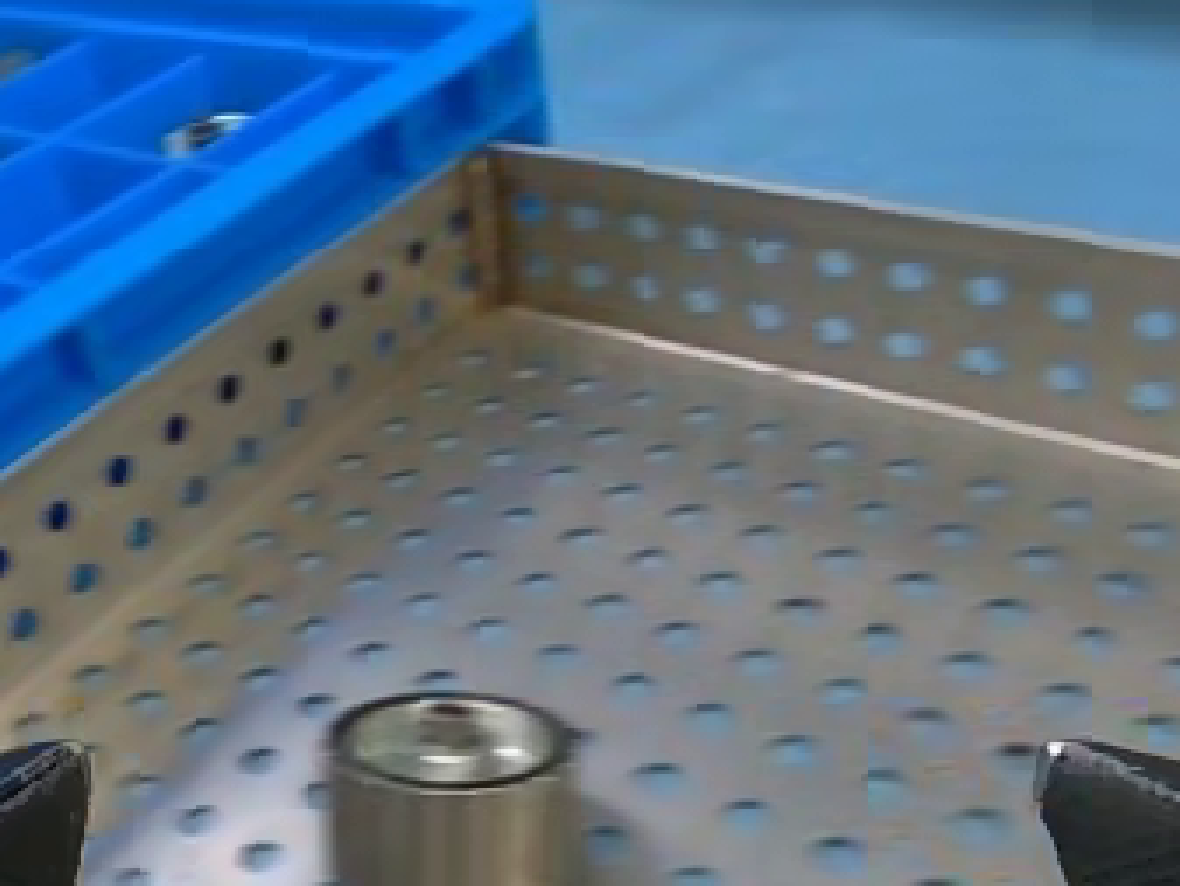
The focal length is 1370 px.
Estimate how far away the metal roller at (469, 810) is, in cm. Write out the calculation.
Actual size ≈ 3.3 cm
Opposite edges: (330, 810), (579, 810)
Size in pixels = 579 - 330 = 249 px
Depth = focal length * actual size / size in pixels = 1370 * 3.3 / 249 = 18.2 cm
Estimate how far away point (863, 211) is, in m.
0.253
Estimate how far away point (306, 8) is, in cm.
34.7
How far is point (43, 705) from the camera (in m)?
0.247
